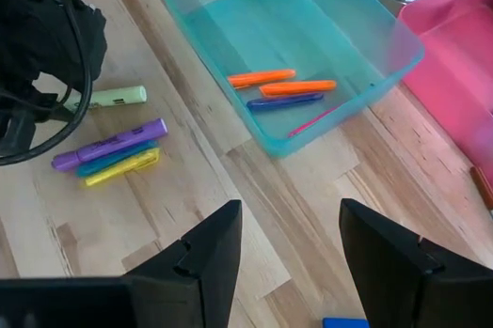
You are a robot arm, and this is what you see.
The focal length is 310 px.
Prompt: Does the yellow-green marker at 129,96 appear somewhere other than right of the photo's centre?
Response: yes

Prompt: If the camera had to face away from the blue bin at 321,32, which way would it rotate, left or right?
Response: left

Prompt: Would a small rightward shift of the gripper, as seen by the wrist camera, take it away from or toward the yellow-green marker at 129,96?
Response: away from

